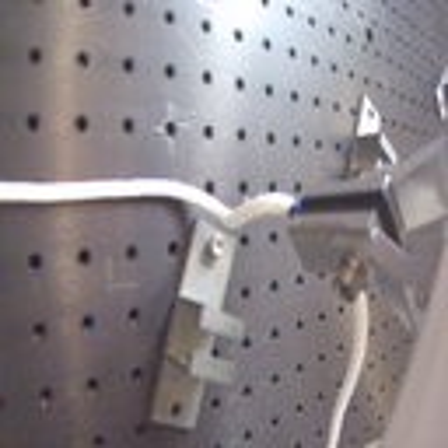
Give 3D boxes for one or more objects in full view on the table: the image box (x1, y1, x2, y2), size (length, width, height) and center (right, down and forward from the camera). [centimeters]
- silver metal bracket: [150, 220, 245, 430]; [8.8, 3.1, 2.8]; [-1.1, 4.4, 19.2] cm

